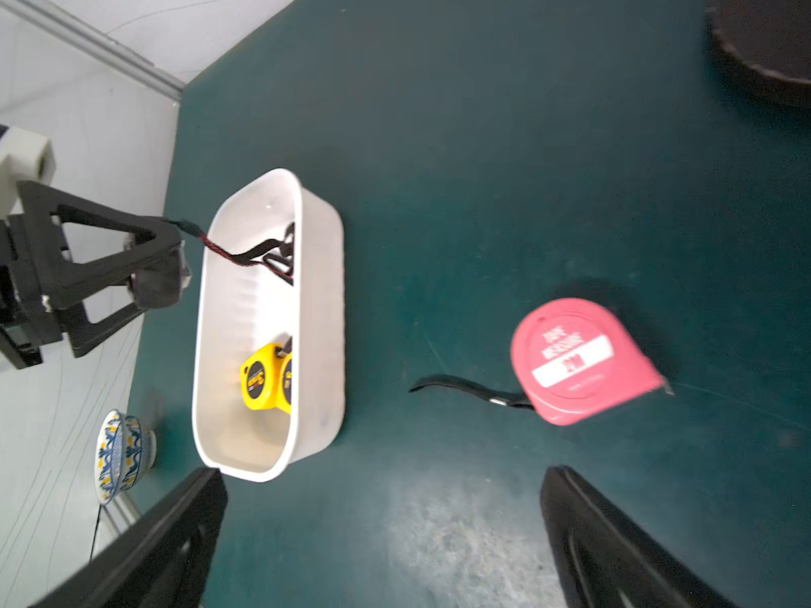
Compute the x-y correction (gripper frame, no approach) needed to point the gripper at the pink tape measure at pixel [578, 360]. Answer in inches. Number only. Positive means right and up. (4.2, -0.9)
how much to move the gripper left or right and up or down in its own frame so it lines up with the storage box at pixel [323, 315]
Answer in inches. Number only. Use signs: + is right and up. (-1.8, -2.2)
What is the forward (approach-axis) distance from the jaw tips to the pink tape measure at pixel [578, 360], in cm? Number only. 8.9
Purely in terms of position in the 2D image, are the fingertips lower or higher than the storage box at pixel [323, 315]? lower
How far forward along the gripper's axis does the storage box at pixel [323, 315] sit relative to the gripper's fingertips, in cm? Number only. 19.5
